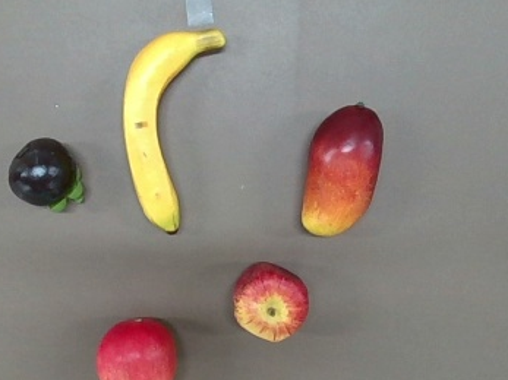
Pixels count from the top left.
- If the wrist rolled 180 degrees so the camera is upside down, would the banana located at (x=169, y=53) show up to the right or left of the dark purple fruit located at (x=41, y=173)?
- Left.
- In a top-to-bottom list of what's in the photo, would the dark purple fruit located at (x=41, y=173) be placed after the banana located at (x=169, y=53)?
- Yes.
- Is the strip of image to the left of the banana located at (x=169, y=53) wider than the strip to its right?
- No.
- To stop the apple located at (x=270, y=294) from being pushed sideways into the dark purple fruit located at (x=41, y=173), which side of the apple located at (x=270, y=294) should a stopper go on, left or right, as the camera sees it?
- Left.
